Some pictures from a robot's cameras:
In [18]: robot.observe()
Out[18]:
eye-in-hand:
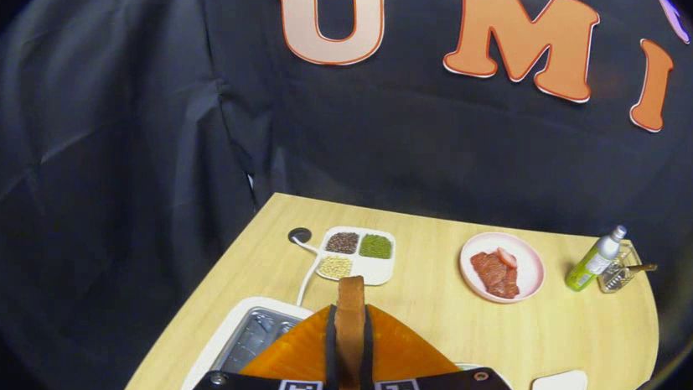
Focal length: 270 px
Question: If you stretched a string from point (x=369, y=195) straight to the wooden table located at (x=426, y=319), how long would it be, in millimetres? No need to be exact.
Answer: Taking depth into account, point (x=369, y=195) and the wooden table located at (x=426, y=319) are 500 millimeters apart.

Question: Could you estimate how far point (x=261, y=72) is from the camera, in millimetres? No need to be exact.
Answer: By my estimate, point (x=261, y=72) is 723 millimeters from the camera.

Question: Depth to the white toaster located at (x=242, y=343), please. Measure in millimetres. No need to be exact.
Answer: By my estimate, the white toaster located at (x=242, y=343) is 261 millimeters from the camera.

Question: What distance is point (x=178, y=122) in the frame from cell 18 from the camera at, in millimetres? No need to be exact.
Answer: Point (x=178, y=122) in the frame from cell 18 is at a depth of 675 millimeters.

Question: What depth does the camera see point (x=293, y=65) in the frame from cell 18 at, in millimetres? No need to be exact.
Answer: In camera coordinates, point (x=293, y=65) in the frame from cell 18 has a depth of 669 millimeters.

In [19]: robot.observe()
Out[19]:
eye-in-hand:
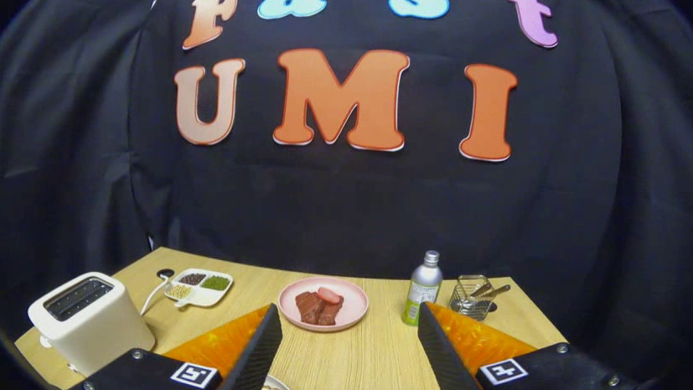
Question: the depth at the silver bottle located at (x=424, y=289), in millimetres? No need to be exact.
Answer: Looking through the camera, the silver bottle located at (x=424, y=289) is about 476 millimeters away.

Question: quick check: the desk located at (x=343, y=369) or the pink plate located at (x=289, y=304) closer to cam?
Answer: Weighing the desk located at (x=343, y=369) against the pink plate located at (x=289, y=304) for camera distance, the nearer is the desk.

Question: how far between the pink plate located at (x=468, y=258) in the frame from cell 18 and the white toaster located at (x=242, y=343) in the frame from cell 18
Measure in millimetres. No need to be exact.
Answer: The real-world distance between the pink plate located at (x=468, y=258) in the frame from cell 18 and the white toaster located at (x=242, y=343) in the frame from cell 18 is approximately 472 millimeters.

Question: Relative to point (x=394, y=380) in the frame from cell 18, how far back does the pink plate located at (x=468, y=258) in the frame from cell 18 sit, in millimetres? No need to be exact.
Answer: The additional distance from the camera to the pink plate located at (x=468, y=258) in the frame from cell 18, beyond point (x=394, y=380) in the frame from cell 18, is 462 millimeters.

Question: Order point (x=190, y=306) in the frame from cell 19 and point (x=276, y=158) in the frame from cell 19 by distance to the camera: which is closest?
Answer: In the depth comparison of point (x=190, y=306) in the frame from cell 19 and point (x=276, y=158) in the frame from cell 19, the closer one is point (x=190, y=306) in the frame from cell 19.

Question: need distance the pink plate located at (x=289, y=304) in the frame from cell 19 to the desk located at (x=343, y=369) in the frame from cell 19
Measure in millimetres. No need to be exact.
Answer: The Euclidean distance from the pink plate located at (x=289, y=304) in the frame from cell 19 to the desk located at (x=343, y=369) in the frame from cell 19 measures 228 millimeters.

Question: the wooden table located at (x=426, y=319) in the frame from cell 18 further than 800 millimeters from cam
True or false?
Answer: False

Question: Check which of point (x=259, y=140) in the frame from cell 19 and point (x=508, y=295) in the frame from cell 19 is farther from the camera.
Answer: Comparing how far point (x=259, y=140) in the frame from cell 19 and point (x=508, y=295) in the frame from cell 19 are from the camera, the farther is point (x=259, y=140) in the frame from cell 19.

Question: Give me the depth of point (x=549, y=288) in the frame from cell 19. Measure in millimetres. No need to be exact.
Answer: The estimated depth of point (x=549, y=288) in the frame from cell 19 from the camera is 714 millimeters.

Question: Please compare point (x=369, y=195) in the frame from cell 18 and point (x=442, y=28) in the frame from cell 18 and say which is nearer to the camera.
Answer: Of point (x=369, y=195) in the frame from cell 18 and point (x=442, y=28) in the frame from cell 18, the one in front from the camera's view is point (x=442, y=28) in the frame from cell 18.

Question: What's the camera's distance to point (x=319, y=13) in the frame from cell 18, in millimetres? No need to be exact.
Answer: Point (x=319, y=13) in the frame from cell 18 lies at roughly 534 millimeters from the camera.

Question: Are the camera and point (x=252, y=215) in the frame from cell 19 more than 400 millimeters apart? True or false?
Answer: True

